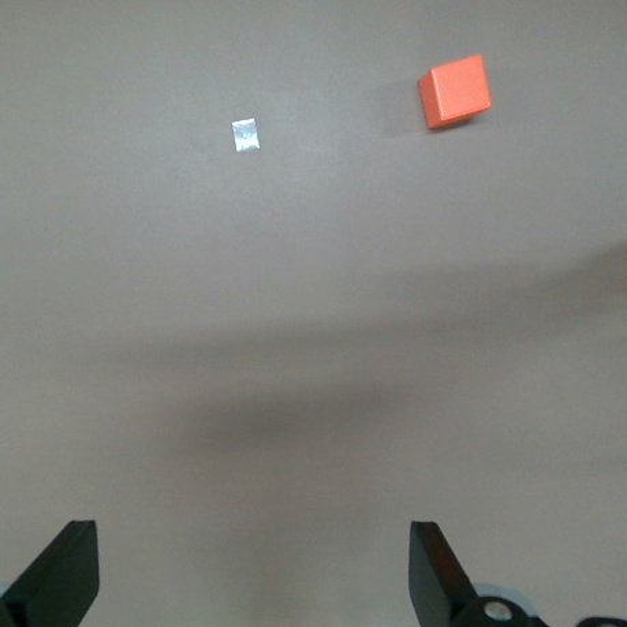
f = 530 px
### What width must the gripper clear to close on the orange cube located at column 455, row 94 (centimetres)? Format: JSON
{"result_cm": 6.1}

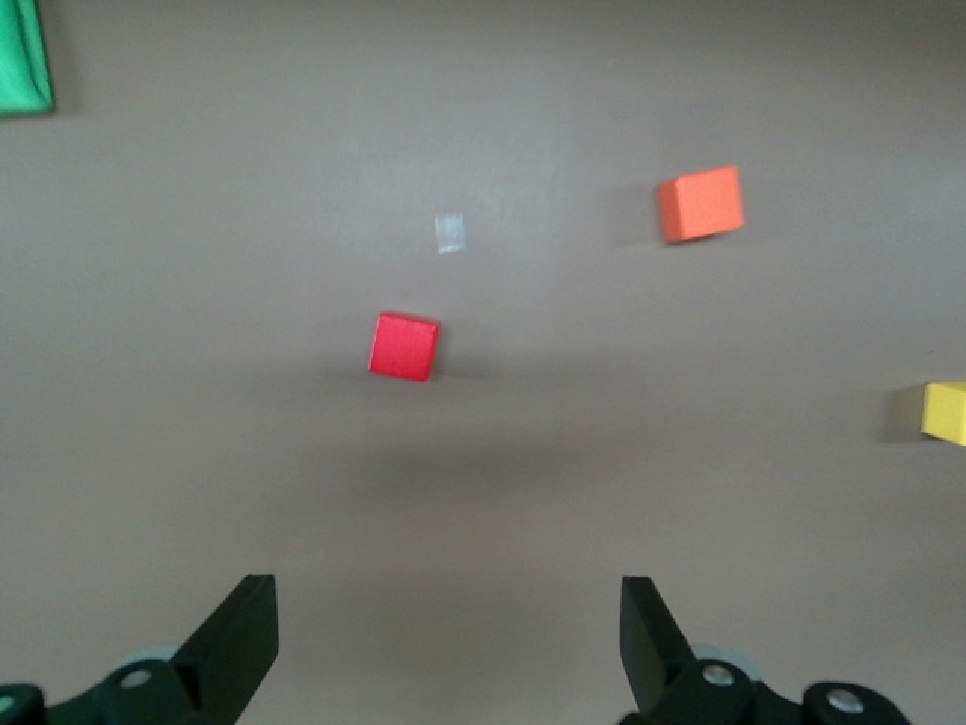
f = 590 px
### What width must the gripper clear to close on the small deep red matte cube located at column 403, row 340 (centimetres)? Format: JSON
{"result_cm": 5.0}

